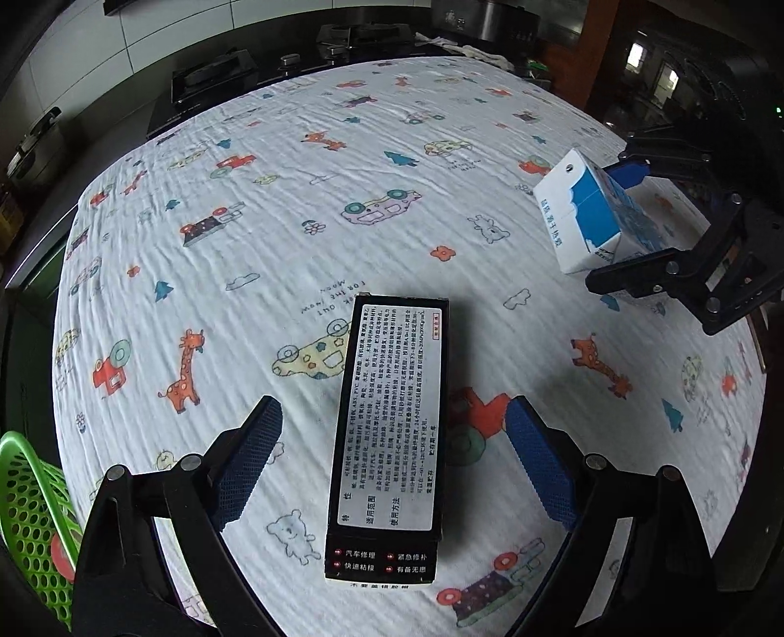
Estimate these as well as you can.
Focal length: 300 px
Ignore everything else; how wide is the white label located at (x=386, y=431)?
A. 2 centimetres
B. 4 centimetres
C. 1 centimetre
B
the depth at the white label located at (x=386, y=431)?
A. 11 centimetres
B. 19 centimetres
A
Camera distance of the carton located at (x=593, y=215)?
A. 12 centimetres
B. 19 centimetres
A
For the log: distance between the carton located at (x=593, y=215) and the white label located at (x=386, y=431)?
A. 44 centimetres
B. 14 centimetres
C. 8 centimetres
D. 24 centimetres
B
